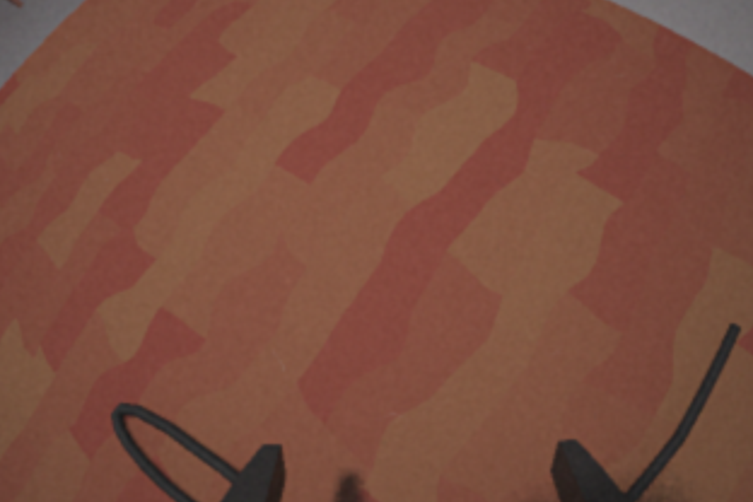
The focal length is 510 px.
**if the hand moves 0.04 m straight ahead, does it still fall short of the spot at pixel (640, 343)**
yes

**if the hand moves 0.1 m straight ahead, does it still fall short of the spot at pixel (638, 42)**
yes

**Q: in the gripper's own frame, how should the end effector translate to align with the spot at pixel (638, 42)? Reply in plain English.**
0.131 m right and 0.134 m up in the gripper frame.

